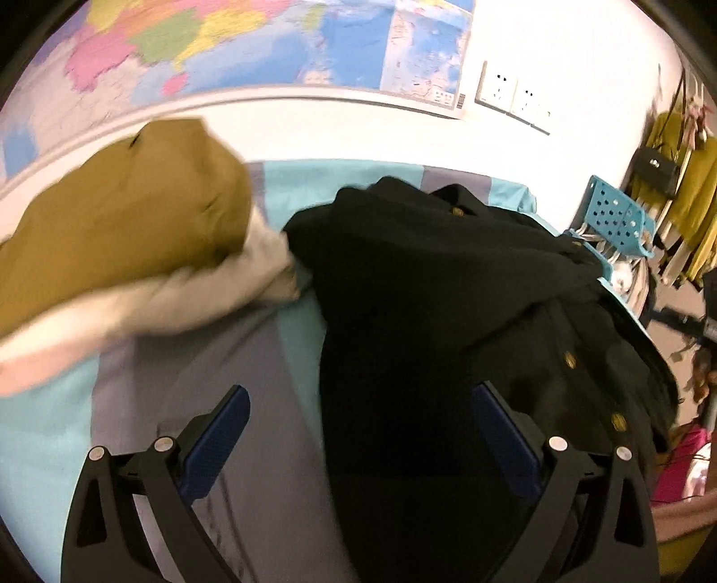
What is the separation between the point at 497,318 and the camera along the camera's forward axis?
19.6cm

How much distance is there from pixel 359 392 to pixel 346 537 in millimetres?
93

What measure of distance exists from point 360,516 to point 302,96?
44.8 centimetres

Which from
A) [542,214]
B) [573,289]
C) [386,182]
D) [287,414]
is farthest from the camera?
[542,214]

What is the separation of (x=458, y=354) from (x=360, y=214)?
12.6cm

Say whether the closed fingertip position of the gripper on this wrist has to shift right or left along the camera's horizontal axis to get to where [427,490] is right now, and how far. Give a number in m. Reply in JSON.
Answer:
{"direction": "right", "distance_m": 0.037}

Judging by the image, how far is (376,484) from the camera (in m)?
0.132

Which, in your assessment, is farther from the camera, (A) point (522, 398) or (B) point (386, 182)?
(B) point (386, 182)

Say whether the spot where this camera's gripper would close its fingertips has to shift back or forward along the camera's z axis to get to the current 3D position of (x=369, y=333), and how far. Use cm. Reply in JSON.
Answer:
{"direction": "forward", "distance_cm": 5.8}

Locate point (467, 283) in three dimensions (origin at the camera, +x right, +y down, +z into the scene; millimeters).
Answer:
(81, -17, 197)

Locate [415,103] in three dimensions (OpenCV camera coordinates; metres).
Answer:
(0.084, -0.303, 0.327)

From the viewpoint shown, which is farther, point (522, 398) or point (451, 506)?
point (522, 398)

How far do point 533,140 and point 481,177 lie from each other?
0.586 ft

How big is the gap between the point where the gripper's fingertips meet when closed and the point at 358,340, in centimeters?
5.8

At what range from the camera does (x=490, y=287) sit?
200 mm

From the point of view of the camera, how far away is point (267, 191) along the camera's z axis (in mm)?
360

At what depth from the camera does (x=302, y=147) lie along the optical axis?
1.159 ft

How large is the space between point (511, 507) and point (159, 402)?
234 millimetres

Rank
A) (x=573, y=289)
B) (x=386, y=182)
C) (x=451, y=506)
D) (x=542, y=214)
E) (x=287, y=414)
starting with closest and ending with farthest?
(x=451, y=506) → (x=287, y=414) → (x=573, y=289) → (x=386, y=182) → (x=542, y=214)

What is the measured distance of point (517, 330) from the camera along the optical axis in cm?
20.6

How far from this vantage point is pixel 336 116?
325mm

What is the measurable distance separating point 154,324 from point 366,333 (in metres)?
0.151

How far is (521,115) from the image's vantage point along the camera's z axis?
38.1 centimetres

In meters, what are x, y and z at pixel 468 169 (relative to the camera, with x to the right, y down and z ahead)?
(0.208, -0.262, 0.456)

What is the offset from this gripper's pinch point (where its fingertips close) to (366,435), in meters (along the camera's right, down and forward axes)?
(0.004, 0.041, 0.021)

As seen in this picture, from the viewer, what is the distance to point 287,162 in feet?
1.163
